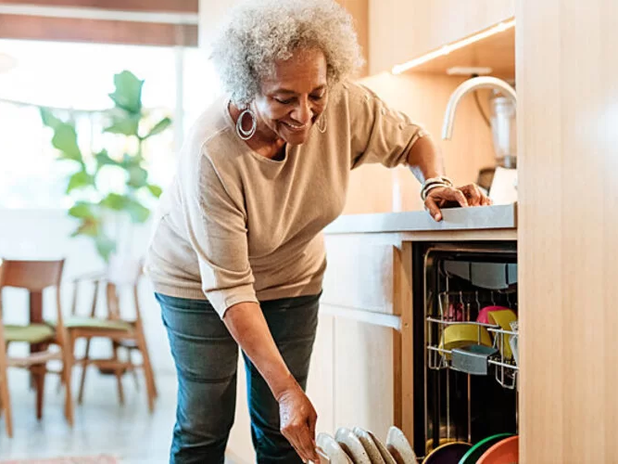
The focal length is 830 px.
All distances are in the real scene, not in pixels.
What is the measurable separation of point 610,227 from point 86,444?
2748mm

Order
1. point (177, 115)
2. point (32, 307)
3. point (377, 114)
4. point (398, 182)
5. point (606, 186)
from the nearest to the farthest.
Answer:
point (606, 186)
point (377, 114)
point (398, 182)
point (32, 307)
point (177, 115)

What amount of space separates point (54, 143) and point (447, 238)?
4.17 metres

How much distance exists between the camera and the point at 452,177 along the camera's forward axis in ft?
8.10

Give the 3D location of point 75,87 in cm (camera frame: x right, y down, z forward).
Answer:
(-161, -99, 574)

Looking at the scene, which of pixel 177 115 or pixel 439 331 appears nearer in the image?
pixel 439 331

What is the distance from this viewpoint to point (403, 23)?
87.3 inches

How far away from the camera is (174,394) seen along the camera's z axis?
4678 mm

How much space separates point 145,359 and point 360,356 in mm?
2555

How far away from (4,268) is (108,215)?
1.77 metres

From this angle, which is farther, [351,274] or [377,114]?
[351,274]

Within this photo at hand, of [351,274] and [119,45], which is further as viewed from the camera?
[119,45]

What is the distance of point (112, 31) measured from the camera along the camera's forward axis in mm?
5812

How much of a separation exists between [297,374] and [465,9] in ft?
2.97

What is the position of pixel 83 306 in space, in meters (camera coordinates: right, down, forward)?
(-1.56, 0.52, 5.78)

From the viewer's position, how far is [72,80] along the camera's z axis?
5748 mm

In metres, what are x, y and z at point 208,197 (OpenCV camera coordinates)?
(-0.17, -0.06, 1.42)

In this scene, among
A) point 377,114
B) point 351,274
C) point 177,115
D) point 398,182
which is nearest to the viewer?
point 377,114

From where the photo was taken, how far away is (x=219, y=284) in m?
1.40

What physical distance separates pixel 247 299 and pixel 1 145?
4.73 m

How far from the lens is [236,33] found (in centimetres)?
139

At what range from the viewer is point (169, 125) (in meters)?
5.31

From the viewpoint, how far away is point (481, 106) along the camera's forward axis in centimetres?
250
